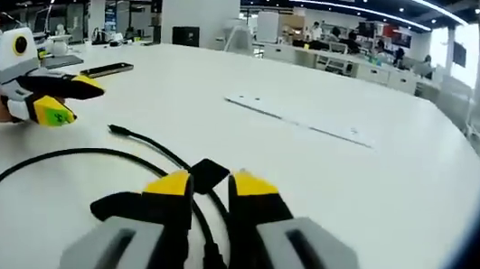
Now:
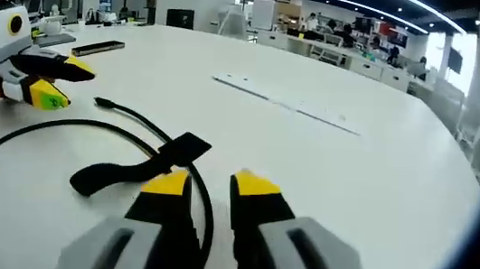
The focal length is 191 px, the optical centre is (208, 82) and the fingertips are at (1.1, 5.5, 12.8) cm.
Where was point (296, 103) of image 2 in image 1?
[308, 120]
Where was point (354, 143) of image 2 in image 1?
[366, 156]
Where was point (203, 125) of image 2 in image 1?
[221, 151]
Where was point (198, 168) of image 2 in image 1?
[218, 193]
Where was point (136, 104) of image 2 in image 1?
[151, 132]
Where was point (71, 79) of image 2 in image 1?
[80, 97]
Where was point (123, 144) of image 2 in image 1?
[141, 172]
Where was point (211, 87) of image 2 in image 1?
[222, 108]
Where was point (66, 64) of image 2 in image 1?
[73, 81]
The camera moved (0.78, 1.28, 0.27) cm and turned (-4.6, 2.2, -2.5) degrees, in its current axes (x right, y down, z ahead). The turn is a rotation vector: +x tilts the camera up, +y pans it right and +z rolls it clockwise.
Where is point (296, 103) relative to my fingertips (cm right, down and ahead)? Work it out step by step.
In image 1: (308, 120)
Lens distortion: too large to triangulate
Estimated depth ≈ 30.8 cm
Right of the camera ≈ 15.4 cm
Down from the camera ≈ 3.6 cm
From the fingertips = (right, down, depth) - fingertips = (15.4, 3.6, 30.8) - (1.1, 5.5, 12.8) = (14.3, -1.9, 18.0) cm
Between the fingers? no
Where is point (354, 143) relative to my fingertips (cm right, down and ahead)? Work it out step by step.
In image 1: (366, 156)
Lens distortion: too large to triangulate
Estimated depth ≈ 19.9 cm
Right of the camera ≈ 20.5 cm
Down from the camera ≈ 8.6 cm
From the fingertips = (right, down, depth) - fingertips = (20.5, 8.6, 19.9) - (1.1, 5.5, 12.8) = (19.4, 3.1, 7.1) cm
Between the fingers? no
